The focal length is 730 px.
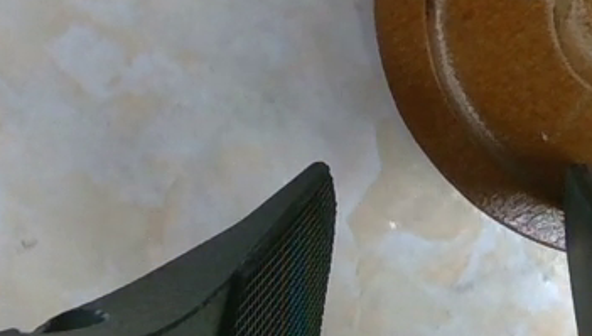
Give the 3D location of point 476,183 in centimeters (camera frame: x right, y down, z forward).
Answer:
(3.9, 0.3, 15.4)

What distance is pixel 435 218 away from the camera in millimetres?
166

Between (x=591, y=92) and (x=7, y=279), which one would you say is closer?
(x=591, y=92)

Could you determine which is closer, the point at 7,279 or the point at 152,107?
the point at 152,107

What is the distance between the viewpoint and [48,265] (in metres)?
0.201

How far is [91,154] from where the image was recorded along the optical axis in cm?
18.3

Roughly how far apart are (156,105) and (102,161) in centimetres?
2.1

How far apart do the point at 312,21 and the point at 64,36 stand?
0.185 feet

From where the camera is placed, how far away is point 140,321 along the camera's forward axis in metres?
0.079

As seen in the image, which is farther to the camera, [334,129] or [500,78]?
[334,129]

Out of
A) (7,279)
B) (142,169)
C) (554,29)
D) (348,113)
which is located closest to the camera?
(554,29)

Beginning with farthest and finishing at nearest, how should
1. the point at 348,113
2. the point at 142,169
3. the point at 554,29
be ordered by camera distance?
the point at 142,169 → the point at 348,113 → the point at 554,29

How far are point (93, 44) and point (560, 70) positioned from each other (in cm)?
10.2

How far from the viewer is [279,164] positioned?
6.74 inches

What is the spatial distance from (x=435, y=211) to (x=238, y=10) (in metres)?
0.062

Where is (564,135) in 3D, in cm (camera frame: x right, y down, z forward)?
(5.5, -0.6, 14.3)

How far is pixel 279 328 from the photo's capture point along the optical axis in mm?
103

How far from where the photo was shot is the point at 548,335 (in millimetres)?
172

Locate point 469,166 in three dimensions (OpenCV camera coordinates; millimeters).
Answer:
(37, 0, 153)

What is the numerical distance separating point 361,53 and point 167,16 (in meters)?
0.043

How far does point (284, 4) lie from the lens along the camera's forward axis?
0.506 ft

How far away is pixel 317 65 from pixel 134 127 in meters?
0.047

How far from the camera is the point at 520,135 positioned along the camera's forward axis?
146 mm
